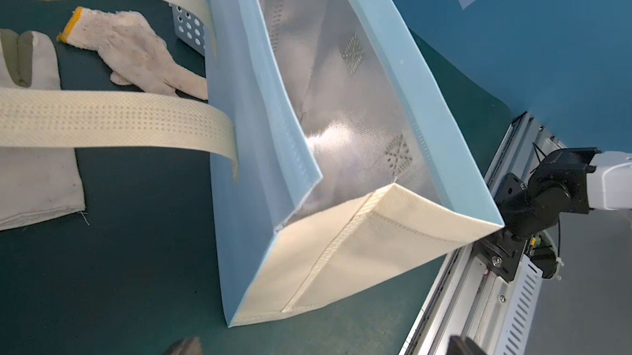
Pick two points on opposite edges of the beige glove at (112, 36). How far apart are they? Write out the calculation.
Real size ~ 17.2 cm
Endpoints: (76, 8), (180, 90)
Apparent size = sqrt((180 - 76)**2 + (90 - 8)**2) = 132 px
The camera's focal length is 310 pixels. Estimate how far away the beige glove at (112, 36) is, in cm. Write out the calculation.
Depth = focal length * real size / apparent size = 310 * 17.2 / 132 = 40.4 cm
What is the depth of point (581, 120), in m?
0.646
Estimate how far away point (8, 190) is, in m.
0.297
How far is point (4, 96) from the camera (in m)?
0.112
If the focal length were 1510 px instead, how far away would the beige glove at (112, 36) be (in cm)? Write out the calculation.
Depth = focal length * real size / apparent size = 1510 * 17.2 / 132 = 196.8 cm
